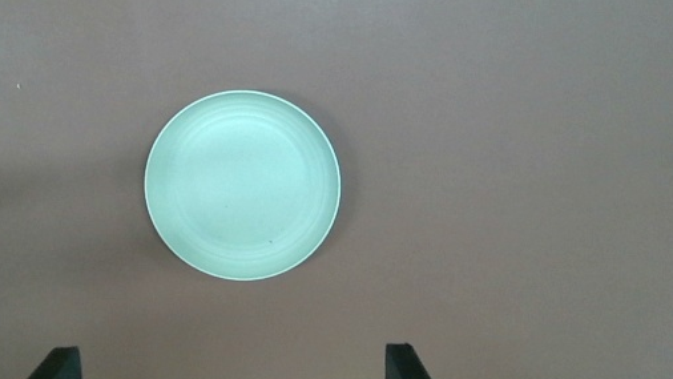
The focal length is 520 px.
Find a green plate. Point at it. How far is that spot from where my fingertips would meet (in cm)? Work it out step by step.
Where the fingertips would meet: pixel (234, 354), depth ≈ 16.4 cm
Green plate: pixel (242, 184), depth ≈ 60.6 cm
Ahead = object depth − fingertip depth = 60.6 − 16.4 = 44.2 cm
Right of the fingertips ≈ -1.9 cm
Down from the fingertips ≈ -4.0 cm
Distance = √(ahead² + right² + down²) = √(44.2² + (-1.9)² + (-4.0)²) = 44.4 cm
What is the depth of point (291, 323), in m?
0.653
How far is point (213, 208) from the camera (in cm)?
61.1
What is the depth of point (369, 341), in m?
0.658
